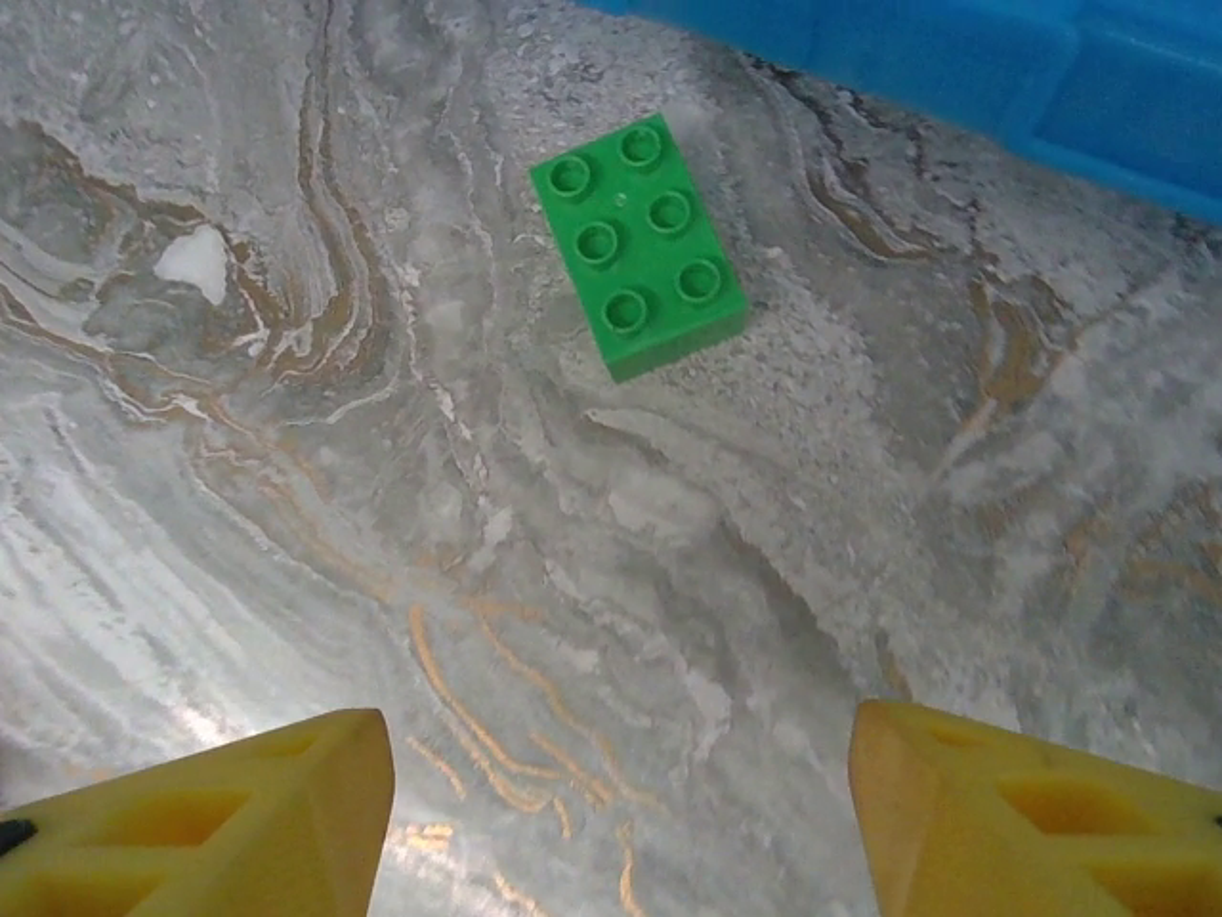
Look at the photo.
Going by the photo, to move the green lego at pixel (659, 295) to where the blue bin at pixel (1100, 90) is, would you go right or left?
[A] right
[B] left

A

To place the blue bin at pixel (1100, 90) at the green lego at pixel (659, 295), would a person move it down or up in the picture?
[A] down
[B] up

A

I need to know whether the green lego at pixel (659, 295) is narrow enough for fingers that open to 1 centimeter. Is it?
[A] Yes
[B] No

B

